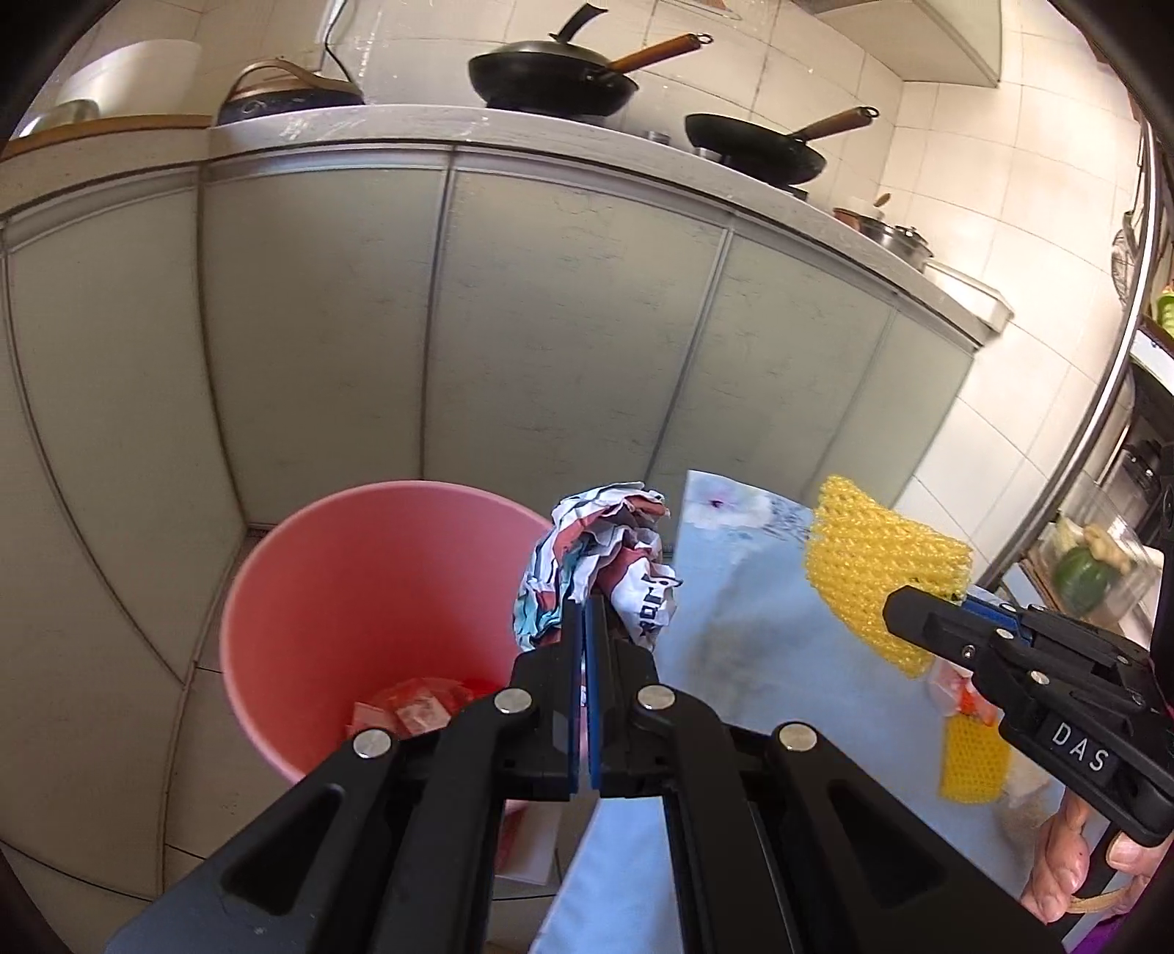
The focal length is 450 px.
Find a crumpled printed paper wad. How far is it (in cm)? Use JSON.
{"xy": [602, 558], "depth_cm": 13.6}
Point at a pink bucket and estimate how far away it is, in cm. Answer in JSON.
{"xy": [352, 587], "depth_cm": 30.4}
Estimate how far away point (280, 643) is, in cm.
22.6
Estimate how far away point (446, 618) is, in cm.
36.3
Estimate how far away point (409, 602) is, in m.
0.345
